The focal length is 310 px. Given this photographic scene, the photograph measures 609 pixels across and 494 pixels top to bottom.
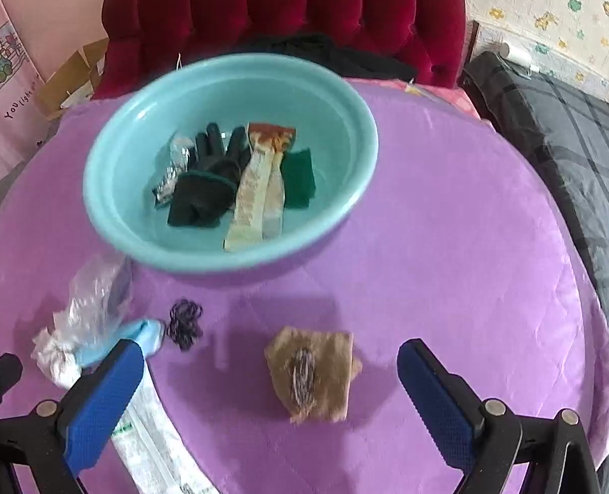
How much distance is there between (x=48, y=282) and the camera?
0.270 m

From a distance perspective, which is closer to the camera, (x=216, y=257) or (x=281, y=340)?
(x=216, y=257)

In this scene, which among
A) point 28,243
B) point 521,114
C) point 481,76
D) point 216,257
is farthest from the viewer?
point 481,76

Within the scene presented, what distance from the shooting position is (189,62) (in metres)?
0.853

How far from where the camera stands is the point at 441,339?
251 millimetres

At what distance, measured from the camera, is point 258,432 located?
220 mm

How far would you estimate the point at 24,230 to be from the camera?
298 millimetres

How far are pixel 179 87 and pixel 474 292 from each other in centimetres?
38.8

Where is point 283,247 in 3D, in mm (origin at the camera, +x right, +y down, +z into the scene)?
(-13, 0, 194)

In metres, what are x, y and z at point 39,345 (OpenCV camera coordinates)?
(-0.254, 0.096, 0.207)

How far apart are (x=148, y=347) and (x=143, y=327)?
0.023m

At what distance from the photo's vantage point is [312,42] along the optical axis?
2.380ft

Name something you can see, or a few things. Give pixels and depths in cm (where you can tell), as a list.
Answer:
- white packet (162, 457): 19.3 cm
- teal basin (112, 226): 20.1 cm
- dark glove (208, 190): 28.0 cm
- folded brown sock (314, 372): 21.3 cm
- clear plastic bag (97, 296)
- purple cover (455, 256): 28.8 cm

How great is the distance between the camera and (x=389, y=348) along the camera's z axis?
0.251 m

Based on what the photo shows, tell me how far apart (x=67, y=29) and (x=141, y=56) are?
1.732 feet

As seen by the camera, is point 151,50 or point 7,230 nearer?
point 7,230

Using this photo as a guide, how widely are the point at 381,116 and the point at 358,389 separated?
33.6cm

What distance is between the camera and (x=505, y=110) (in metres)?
0.825
